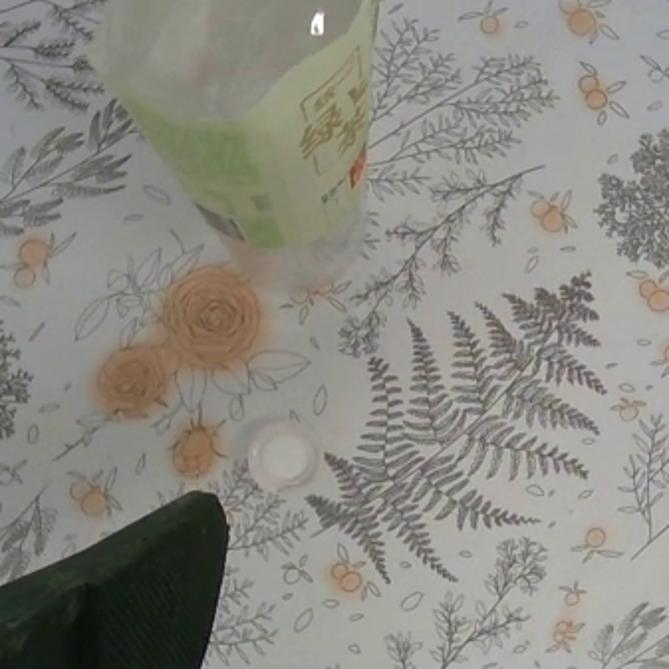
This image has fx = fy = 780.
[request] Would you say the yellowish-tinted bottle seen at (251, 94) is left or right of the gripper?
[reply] left
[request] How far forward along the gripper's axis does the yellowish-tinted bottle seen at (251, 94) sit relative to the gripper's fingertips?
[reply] 74 mm
